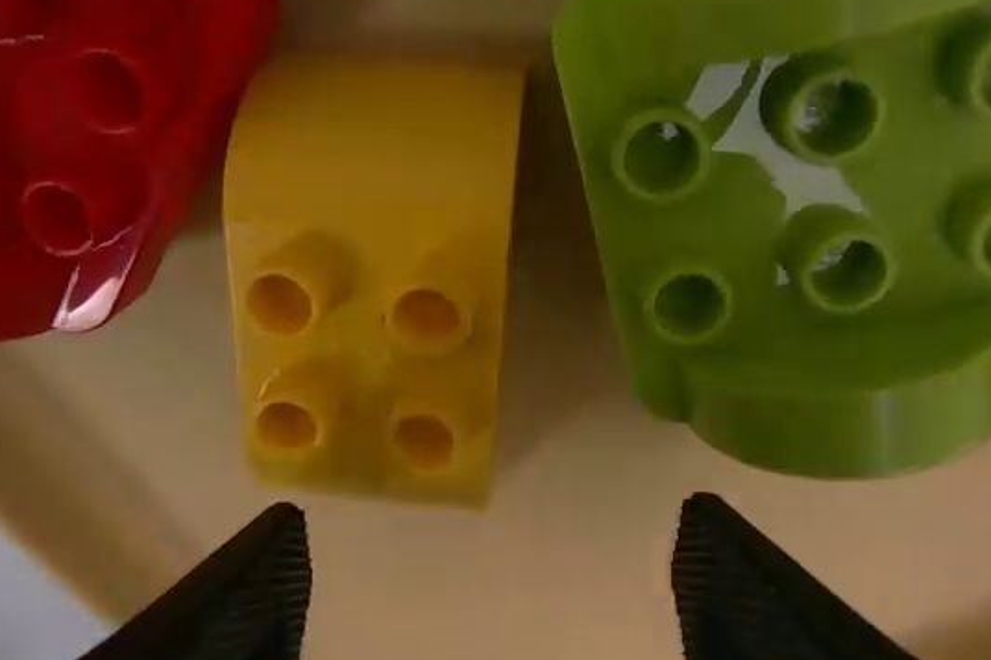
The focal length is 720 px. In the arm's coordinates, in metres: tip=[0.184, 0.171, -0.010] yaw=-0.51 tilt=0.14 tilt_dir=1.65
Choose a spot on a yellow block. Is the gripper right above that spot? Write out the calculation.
Yellow block: at (374, 291)
Spot straight below the gripper: (506, 440)
Offset right in the image ≈ -0.014 m
Offset up in the image ≈ 0.036 m
Image right, in the arm's axes = (cos(yaw), sin(yaw)) = (cos(-0.51), sin(-0.51)) = (0.873, -0.488)
Image up, in the arm's axes = (-sin(yaw), cos(yaw)) = (0.488, 0.873)
Move = offset right · image right + offset up · image up = -0.014 · (0.873, -0.488) + 0.036 · (0.488, 0.873) = (0.005, 0.038) m
Target = tip + move = (0.184, 0.171) + (0.005, 0.038) = (0.189, 0.209) m
Length of the move = √(0.005² + 0.038²) = 0.038 m
Lined up (within 0.02 m)? 0.038 ≥ 0.02, so no
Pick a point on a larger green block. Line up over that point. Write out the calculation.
Larger green block: at (810, 178)
Spot straight below the gripper: (506, 440)
Offset right in the image ≈ 0.032 m
Offset up in the image ≈ 0.049 m
Image right, in the arm's axes = (cos(yaw), sin(yaw)) = (cos(-0.51), sin(-0.51)) = (0.873, -0.488)
Image up, in the arm's axes = (-sin(yaw), cos(yaw)) = (0.488, 0.873)
Move = offset right · image right + offset up · image up = 0.032 · (0.873, -0.488) + 0.049 · (0.488, 0.873) = (0.052, 0.027) m
Target = tip + move = (0.184, 0.171) + (0.052, 0.027) = (0.236, 0.198) m
Length of the move = √(0.052² + 0.027²) = 0.059 m
Lined up before the move (within 0.02 m)? 0.059 ≥ 0.02, so no
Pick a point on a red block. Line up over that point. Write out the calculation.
Red block: at (69, 76)
Spot straight below the gripper: (506, 440)
Offset right in the image ≈ -0.040 m
Offset up in the image ≈ 0.060 m
Image right, in the arm's axes = (cos(yaw), sin(yaw)) = (cos(-0.51), sin(-0.51)) = (0.873, -0.488)
Image up, in the arm's axes = (-sin(yaw), cos(yaw)) = (0.488, 0.873)
Move = offset right · image right + offset up · image up = -0.040 · (0.873, -0.488) + 0.060 · (0.488, 0.873) = (-0.006, 0.072) m
Target = tip + move = (0.184, 0.171) + (-0.006, 0.072) = (0.178, 0.243) m
Length of the move = √((-0.006)² + 0.072²) = 0.072 m
Lined up before the move (within 0.02 m)? 0.072 ≥ 0.02, so no
